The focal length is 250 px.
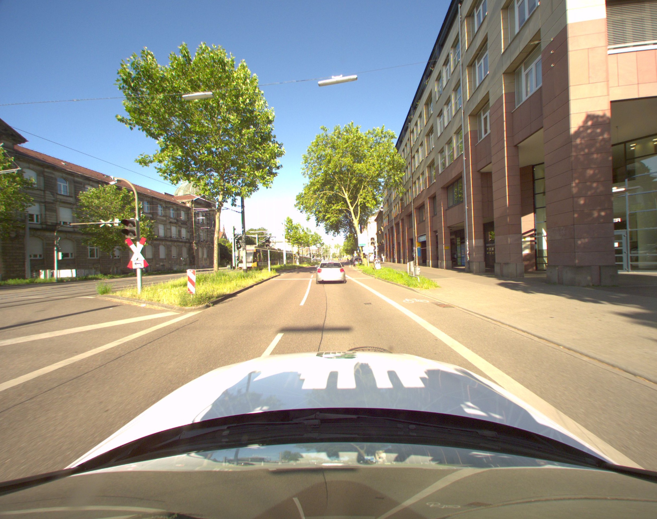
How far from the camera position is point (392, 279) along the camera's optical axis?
48.2 feet

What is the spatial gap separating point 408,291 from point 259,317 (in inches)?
271

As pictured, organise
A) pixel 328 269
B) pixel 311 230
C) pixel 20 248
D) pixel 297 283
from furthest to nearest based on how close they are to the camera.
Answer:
pixel 311 230
pixel 20 248
pixel 297 283
pixel 328 269

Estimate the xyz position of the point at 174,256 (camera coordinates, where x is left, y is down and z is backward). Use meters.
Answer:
(36.50, -0.38, -56.63)

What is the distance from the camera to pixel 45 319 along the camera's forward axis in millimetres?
6500

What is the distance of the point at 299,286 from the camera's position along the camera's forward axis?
13.4m

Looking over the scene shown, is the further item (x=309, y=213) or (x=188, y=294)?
(x=309, y=213)

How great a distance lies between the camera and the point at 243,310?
7525 millimetres

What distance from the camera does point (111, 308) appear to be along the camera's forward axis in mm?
7952

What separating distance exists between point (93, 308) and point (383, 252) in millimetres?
61802

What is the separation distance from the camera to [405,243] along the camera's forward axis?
3749 centimetres

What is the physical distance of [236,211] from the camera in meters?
20.6

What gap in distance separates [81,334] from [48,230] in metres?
43.1

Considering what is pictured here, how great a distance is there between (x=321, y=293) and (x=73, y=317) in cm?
784

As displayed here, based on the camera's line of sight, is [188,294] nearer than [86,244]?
Yes

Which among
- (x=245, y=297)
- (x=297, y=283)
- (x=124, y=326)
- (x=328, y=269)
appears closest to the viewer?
(x=124, y=326)

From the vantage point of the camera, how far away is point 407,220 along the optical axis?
3702 cm

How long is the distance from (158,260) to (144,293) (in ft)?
167

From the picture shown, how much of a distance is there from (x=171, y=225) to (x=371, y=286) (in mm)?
58421

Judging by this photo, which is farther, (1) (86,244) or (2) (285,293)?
(1) (86,244)

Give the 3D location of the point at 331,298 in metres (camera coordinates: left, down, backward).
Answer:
(0.04, 1.54, -9.36)

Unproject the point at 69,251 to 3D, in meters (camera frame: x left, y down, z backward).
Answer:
(38.18, -0.89, -35.58)

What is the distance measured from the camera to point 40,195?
3252 cm
